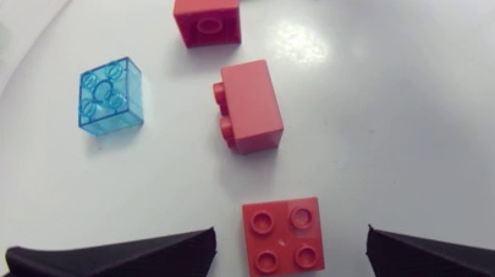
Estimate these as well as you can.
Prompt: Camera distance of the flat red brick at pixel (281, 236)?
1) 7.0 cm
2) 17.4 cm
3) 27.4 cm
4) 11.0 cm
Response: 4

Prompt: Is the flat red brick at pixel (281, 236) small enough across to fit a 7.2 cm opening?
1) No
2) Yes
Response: 2

